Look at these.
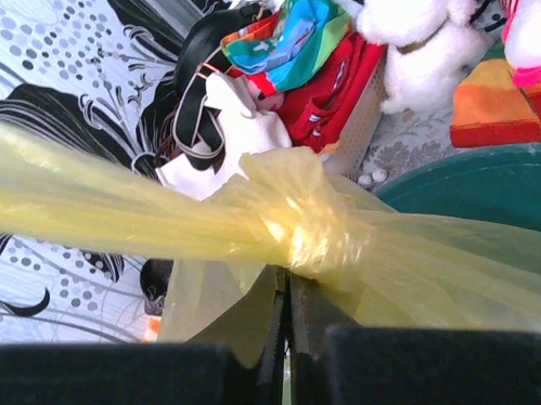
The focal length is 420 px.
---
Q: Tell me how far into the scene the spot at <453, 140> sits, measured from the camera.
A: Close to 555 mm.
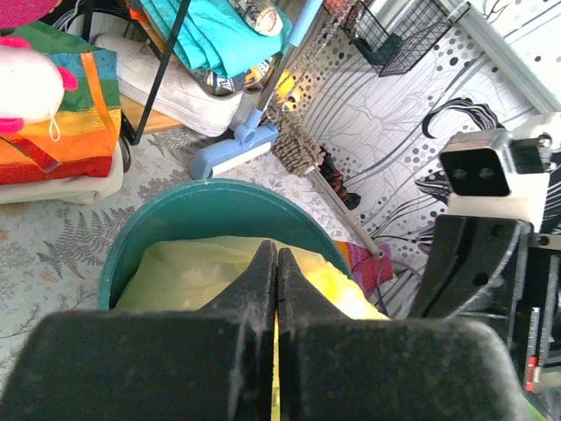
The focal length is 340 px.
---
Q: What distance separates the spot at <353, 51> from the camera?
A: The depth is 804 mm.
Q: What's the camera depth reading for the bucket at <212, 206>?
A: Somewhere near 356 mm.
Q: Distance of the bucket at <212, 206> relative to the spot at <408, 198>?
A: I get 612 mm.
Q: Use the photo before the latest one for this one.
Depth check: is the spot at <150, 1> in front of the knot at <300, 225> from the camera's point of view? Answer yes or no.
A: no
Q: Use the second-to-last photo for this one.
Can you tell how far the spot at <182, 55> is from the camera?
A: Maybe 738 mm.
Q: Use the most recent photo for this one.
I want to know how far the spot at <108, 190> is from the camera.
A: Approximately 539 mm.
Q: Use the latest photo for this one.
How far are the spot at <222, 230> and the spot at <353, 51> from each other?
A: That's roughly 628 mm.
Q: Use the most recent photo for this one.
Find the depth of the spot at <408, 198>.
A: About 830 mm.
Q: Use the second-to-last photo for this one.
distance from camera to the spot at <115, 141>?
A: Depth: 753 mm.
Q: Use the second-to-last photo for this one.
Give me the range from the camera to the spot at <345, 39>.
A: Estimated at 659 mm.
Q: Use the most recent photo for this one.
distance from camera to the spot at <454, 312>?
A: About 184 mm from the camera.
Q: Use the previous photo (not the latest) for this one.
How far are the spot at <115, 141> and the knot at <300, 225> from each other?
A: It's about 693 mm.
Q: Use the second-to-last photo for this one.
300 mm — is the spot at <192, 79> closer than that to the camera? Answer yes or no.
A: no
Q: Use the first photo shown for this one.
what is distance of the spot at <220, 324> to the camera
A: 88 mm or so.
